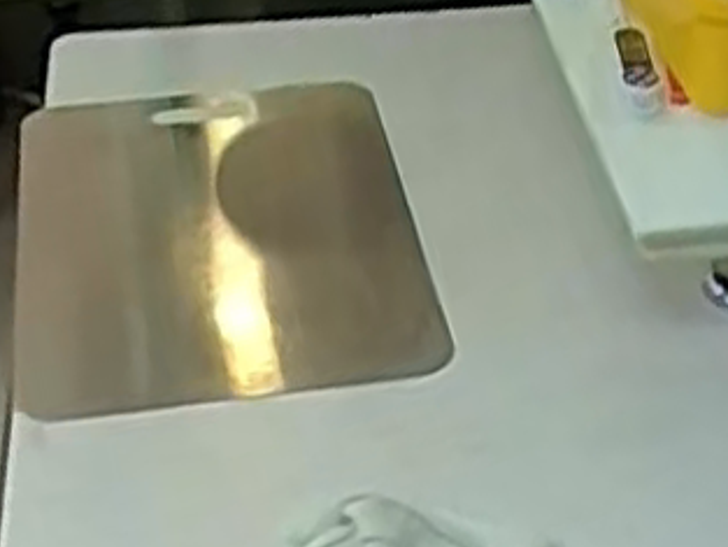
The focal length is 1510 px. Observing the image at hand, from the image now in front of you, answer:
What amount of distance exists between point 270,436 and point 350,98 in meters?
0.404

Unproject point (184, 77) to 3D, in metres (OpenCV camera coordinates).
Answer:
(-0.176, -0.192, 1.490)

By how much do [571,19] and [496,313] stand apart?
246mm

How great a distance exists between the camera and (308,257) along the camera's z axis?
1199 millimetres

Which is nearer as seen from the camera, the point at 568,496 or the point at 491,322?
the point at 568,496

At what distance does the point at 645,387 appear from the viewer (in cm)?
101.4

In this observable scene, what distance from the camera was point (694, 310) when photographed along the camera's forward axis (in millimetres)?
1061

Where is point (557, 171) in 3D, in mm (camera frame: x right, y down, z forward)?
(150, -80, 1167)

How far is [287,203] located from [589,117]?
0.887 ft

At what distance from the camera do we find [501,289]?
42.57 inches

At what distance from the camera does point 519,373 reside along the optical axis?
1.014 m

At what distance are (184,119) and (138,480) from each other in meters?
0.460

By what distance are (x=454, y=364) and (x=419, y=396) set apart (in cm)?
3.4

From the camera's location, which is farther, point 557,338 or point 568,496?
point 557,338

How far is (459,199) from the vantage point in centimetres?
118.3

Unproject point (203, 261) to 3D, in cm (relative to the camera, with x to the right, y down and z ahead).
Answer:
(-12.0, -0.9, 113.0)

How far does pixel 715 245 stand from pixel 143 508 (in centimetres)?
38.7

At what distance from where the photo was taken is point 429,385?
1019mm

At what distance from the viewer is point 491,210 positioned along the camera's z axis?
1159 millimetres

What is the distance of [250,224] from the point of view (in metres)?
1.206
